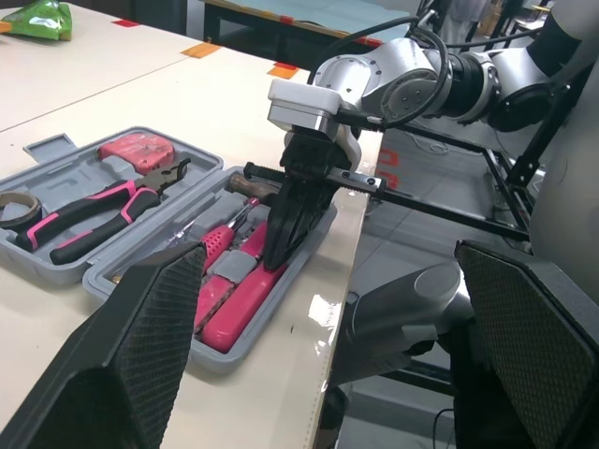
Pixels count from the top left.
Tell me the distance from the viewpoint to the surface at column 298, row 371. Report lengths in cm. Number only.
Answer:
23.4
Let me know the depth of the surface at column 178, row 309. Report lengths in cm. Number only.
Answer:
8.1
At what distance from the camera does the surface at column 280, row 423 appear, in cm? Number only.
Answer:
20.8
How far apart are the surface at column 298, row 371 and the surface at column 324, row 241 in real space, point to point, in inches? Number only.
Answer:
5.3
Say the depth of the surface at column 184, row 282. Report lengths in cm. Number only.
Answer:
8.6
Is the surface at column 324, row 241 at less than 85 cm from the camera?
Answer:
yes
